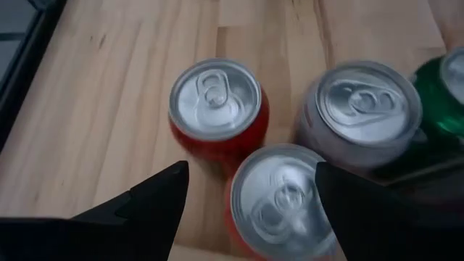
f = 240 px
From the camera's view, to sweep the silver can @ (359, 117) away from the gripper, do you sweep to the right?
yes
In image pixel coordinates, with x growing rightward, does the red can @ (218, 98) have a smaller x value than the silver can @ (359, 117)?
yes
